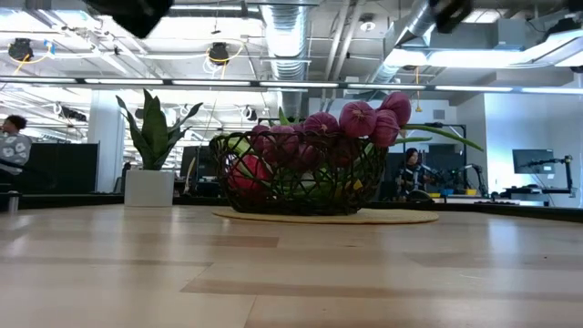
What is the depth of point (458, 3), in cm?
31.3
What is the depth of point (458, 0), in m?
0.313
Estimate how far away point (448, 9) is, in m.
0.325
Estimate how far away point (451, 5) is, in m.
0.322
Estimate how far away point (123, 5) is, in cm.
22.9
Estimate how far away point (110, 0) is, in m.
0.229
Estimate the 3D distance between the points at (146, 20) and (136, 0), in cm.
12.4
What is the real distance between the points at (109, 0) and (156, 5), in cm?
11.8
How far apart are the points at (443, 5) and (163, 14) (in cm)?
30.9
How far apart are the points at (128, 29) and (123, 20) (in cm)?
1.0
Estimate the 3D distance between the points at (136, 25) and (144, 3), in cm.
3.3
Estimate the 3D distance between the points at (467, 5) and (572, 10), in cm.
15.9
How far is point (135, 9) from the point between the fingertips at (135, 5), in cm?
0.3
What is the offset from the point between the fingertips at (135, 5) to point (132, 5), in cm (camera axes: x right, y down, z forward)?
-0.1, 0.2, -0.3
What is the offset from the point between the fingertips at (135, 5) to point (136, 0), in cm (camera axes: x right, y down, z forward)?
0.2, -0.2, -0.3
